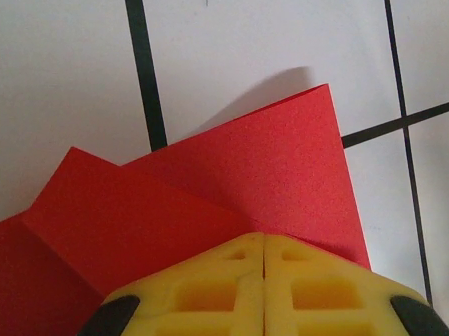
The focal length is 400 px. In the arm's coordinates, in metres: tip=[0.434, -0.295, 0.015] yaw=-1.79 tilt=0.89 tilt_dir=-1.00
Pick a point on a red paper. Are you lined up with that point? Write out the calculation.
Red paper: pixel (20, 283)
Going straight down, the gripper lands at: (245, 250)
Offset right in the picture ≈ -0.050 m
Offset up in the picture ≈ 0.002 m
Picture right, in the arm's axes = (cos(yaw), sin(yaw)) = (cos(-1.79), sin(-1.79)) = (-0.217, -0.976)
Picture up, in the arm's axes = (-sin(yaw), cos(yaw)) = (0.976, -0.217)
Move = offset right × picture right + offset up × picture up = -0.050 × (-0.217, -0.976) + 0.002 × (0.976, -0.217) = (0.013, 0.048) m
New position = tip + move = (0.434, -0.295) + (0.013, 0.048) = (0.447, -0.247) m
Distance to move = √(0.013² + 0.048²) = 0.050 m
Lined up (within 0.02 m)? 0.050 ≥ 0.02, so no
